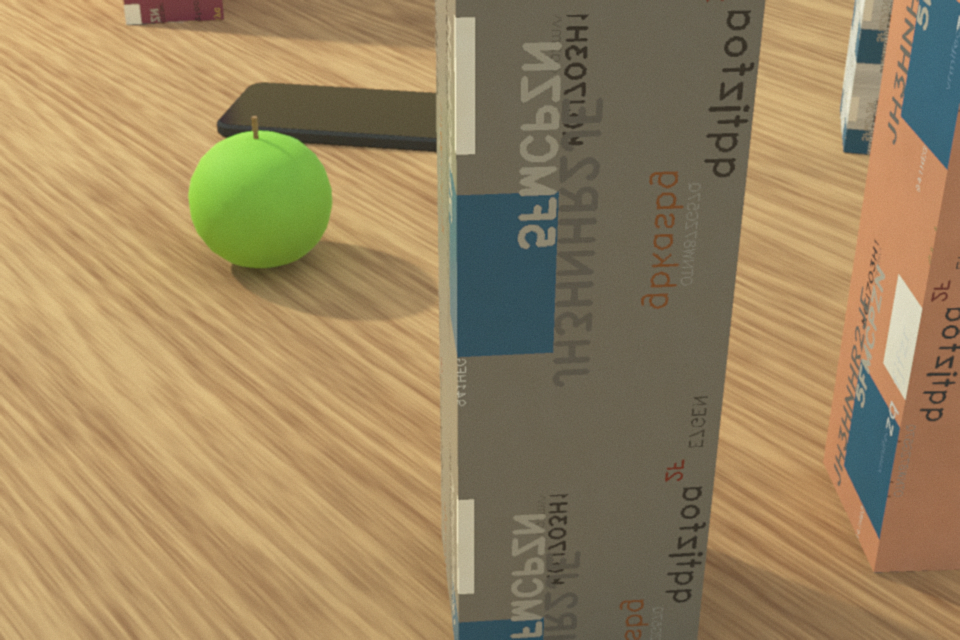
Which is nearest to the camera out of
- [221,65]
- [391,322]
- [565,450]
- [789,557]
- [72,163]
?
[565,450]

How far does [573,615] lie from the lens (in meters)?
0.399

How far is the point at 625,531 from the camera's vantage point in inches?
15.20

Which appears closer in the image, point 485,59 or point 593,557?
point 485,59

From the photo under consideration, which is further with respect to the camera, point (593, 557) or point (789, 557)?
point (789, 557)

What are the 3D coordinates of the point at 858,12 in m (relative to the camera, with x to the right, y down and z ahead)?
(0.205, -0.166, 0.750)

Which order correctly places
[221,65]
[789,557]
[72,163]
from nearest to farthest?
[789,557] < [72,163] < [221,65]

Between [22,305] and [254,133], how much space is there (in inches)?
4.96

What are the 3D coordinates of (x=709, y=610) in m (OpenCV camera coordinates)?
(0.072, 0.091, 0.434)

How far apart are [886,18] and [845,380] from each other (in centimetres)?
31.3

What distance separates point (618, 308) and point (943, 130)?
0.360 feet

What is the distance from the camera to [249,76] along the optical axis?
862 mm

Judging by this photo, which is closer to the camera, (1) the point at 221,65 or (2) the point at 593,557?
(2) the point at 593,557

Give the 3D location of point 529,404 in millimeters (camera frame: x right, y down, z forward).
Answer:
(13, 22, 362)

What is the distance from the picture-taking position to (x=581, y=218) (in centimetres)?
33.7

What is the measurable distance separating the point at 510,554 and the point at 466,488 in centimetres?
2.7

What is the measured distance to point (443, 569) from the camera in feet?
1.479

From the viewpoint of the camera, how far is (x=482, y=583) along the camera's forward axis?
39.0 cm

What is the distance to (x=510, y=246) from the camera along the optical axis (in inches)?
13.34

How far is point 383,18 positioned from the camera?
0.967 metres

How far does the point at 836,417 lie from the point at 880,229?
3.15 inches

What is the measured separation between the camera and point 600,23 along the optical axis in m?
0.313

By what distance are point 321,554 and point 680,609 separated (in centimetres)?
12.4
